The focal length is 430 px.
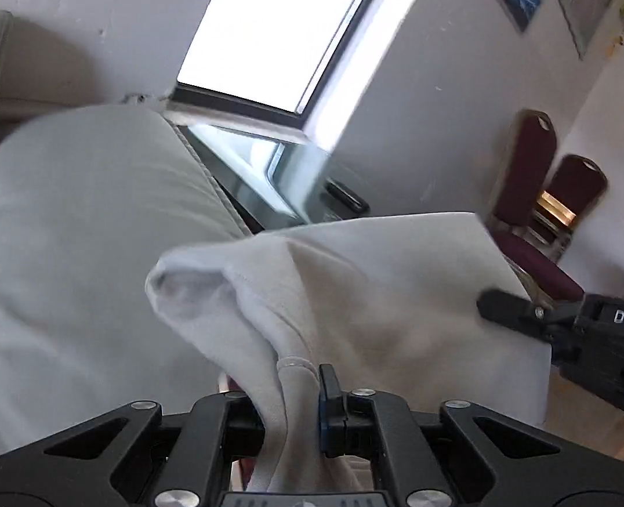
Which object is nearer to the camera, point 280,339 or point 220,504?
point 220,504

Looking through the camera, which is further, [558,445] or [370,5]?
[370,5]

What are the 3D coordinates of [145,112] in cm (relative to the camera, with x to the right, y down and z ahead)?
(-26.3, -22.7, 63.1)

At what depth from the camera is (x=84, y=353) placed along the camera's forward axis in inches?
12.27

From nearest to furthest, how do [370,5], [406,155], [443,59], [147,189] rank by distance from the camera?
[147,189], [370,5], [443,59], [406,155]

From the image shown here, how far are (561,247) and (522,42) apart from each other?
4.366 ft

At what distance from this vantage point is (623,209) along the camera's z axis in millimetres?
2160

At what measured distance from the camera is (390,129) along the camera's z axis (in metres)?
1.230

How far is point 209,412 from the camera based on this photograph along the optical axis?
0.092 metres

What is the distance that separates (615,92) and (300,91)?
222.0 centimetres

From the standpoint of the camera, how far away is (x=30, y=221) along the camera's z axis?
0.389 m

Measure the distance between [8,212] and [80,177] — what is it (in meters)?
0.095

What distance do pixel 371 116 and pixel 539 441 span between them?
115.5 cm

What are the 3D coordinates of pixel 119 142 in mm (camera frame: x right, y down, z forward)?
(-253, -148, 519)

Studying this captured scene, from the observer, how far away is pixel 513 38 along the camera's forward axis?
1326mm

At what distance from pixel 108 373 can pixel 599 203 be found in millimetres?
2781

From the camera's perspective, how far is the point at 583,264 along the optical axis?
7.740 feet

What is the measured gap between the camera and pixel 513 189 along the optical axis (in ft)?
4.582

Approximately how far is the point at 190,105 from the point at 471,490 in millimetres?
975

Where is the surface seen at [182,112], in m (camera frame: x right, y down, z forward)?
(-0.274, -0.303, 0.861)

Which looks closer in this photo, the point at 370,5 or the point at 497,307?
the point at 497,307

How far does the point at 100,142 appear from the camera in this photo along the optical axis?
505mm

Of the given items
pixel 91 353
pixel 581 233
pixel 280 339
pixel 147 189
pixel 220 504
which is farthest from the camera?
pixel 581 233
